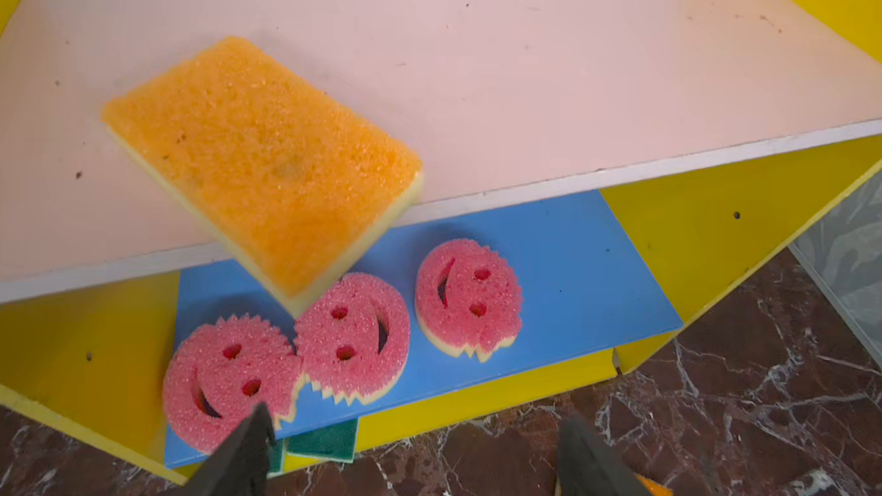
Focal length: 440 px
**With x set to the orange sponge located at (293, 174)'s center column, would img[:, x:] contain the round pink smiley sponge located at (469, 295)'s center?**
Yes

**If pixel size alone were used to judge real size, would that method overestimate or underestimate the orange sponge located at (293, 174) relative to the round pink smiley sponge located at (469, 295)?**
Overestimate

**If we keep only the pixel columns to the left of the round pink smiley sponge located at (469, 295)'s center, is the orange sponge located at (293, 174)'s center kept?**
Yes

